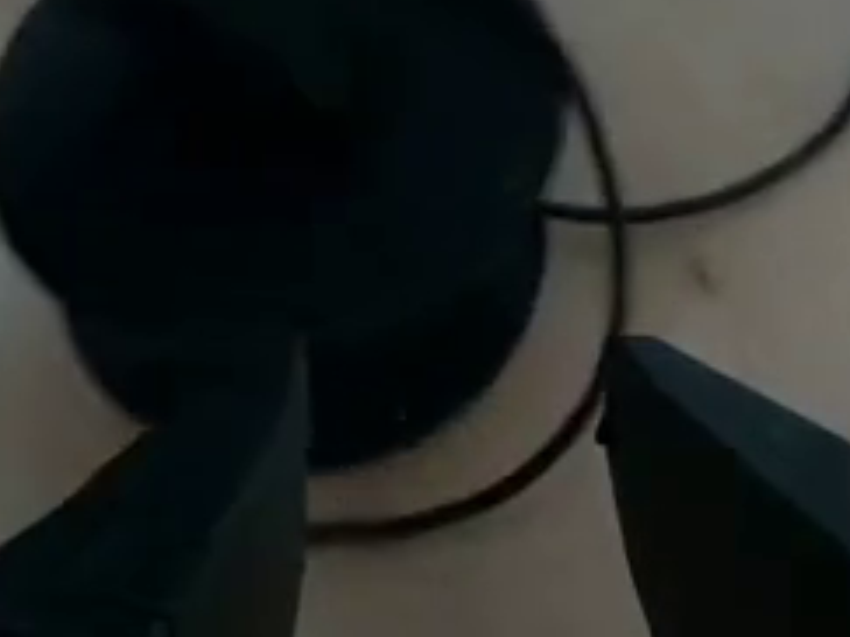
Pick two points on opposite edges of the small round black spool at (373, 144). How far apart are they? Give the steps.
True size ≈ 6.2 cm
Edge pixels: (62, 306), (550, 52)
Apparent size = sqrt((550 - 62)^2 + (306 - 52)^2) = 550 px
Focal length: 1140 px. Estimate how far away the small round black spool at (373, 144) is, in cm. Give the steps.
Distance from the camera = focal length * true size / apparent size = 1140 * 6.2 / 550 = 12.9 cm
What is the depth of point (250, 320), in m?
0.116
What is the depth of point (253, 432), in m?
0.082
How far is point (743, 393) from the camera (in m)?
0.091
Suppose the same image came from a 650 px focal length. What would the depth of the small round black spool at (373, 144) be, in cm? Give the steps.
Distance from the camera = focal length * true size / apparent size = 650 * 6.2 / 550 = 7.3 cm
